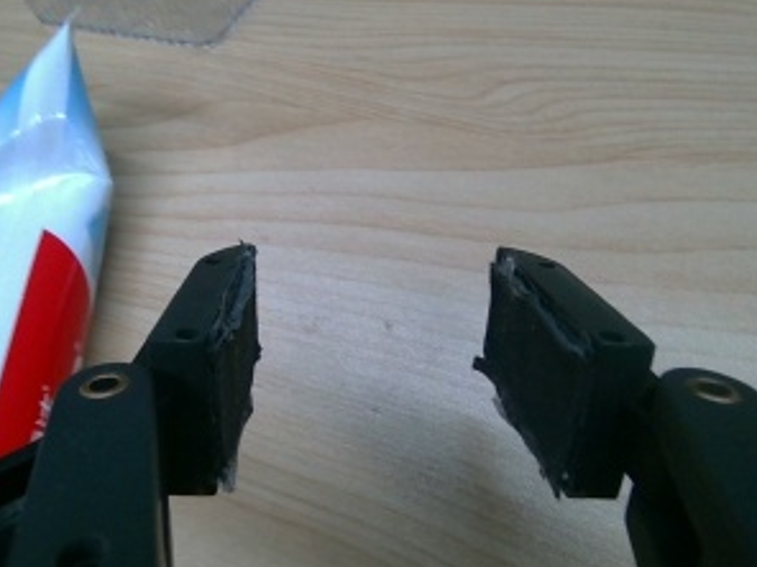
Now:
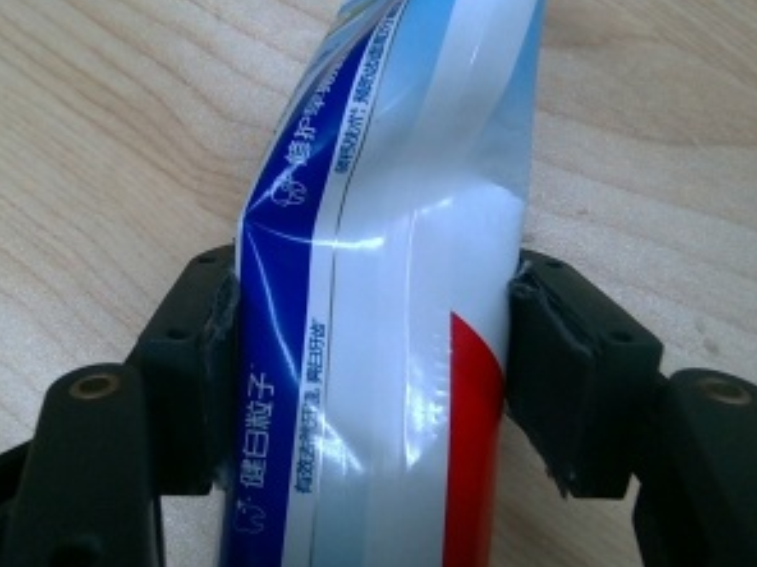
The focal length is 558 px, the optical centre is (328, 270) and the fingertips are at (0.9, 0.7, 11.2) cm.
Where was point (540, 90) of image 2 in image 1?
[156, 141]
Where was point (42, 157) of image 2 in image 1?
out of view
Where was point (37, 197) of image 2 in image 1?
out of view
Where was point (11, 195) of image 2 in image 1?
out of view
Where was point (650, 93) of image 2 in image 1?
[221, 125]
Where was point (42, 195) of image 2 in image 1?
out of view
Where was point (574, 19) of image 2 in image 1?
[174, 105]
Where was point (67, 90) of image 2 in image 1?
out of view
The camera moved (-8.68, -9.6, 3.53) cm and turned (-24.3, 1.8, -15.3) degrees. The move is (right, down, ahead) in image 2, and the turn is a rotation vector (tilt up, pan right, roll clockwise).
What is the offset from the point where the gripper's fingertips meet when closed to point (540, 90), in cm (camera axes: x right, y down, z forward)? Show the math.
Same point in image 1: (156, 141)
Lens distortion: small
Corrected for the turn = (156, 141) rotated by (24.3, -1.8, 15.3) degrees = (179, -216)
Shift in x = 179 - 540 = -361 px
Pixels from centre = 179 - 328 = -149 px
Depth = (focal length × move right - pixels from centre × move ahead) / shift = (558 × (-8.68) - (-149) × 3.53) / (-361) = (-4843.44 - (-525.97)) / (-361) = -4317.47 / (-361) = 12.0 cm
Right of the camera = (x - centre x) × depth / focal length = (540 - 328) × 12.0 / 558 = 4.6 cm
Down from the camera = (y - centre y) × depth / focal length = (90 - 270) × 12.0 / 558 = -3.9 cm
From the fingertips = (right, down, depth) - fingertips = (4.6, -3.9, 12.0) - (0.9, 0.7, 11.2) = (3.7, -4.6, 0.8) cm
Would closing now pinch that exact spot? no
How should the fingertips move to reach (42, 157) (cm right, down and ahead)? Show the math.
Same point in image 1: out of view, so can't triangulate
Depth ≈ 11.9 cm
Right of the camera = (x - centre x) × depth / focal length = (42 - 328) × 11.9 / 558 = -6.1 cm
Down from the camera = (y - centre y) × depth / focal length = (157 - 270) × 11.9 / 558 = -2.4 cm
From the fingertips = (right, down, depth) - fingertips = (-6.1, -2.4, 11.9) - (0.9, 0.7, 11.2) = (-7.0, -3.1, 0.7) cm
Would closing now pinch that exact spot? no
